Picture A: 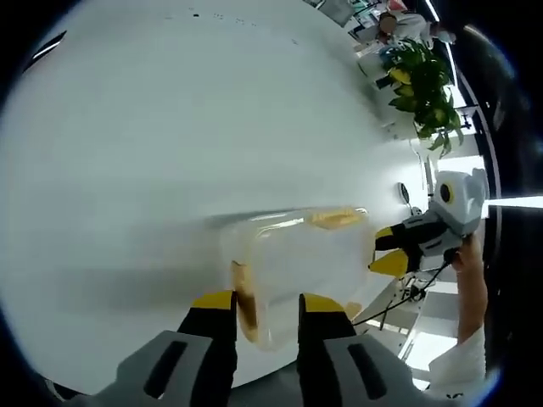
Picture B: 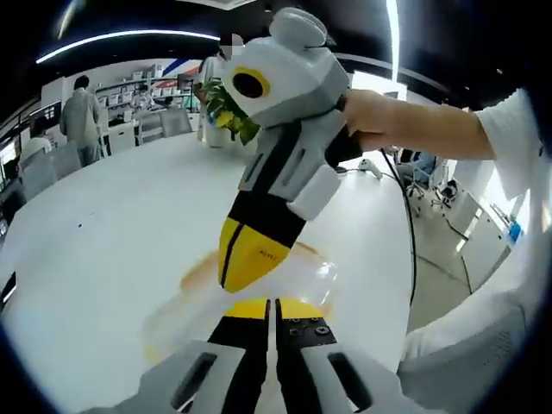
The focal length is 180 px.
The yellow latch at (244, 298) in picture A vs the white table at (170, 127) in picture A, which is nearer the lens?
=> the yellow latch
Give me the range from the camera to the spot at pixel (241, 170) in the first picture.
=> ~179 millimetres
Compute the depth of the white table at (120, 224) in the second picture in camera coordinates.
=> ~263 millimetres
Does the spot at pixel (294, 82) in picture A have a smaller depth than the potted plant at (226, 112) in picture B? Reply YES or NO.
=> YES
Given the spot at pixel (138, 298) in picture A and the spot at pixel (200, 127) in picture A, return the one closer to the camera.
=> the spot at pixel (138, 298) in picture A
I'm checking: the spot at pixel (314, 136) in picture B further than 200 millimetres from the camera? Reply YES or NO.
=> NO
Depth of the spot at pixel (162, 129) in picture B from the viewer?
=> ~1898 millimetres
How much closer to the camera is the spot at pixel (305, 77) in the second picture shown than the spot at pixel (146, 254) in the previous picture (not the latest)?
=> 48 millimetres
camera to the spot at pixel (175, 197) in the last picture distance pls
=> ~365 millimetres
